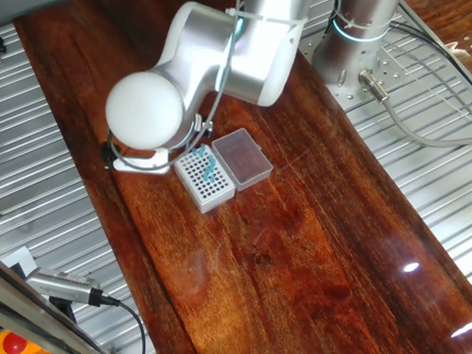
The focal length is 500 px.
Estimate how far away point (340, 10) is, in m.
1.061
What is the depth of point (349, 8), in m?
1.029
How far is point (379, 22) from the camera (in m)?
1.034
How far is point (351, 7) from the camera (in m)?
1.022
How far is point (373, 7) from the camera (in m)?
0.995
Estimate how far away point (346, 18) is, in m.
1.051
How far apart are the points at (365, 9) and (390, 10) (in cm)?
5.4
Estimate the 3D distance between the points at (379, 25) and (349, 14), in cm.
6.8
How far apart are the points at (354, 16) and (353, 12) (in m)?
0.010
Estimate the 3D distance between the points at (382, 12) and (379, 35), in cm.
7.5
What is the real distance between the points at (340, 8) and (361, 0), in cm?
7.0
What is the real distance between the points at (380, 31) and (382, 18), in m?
0.043
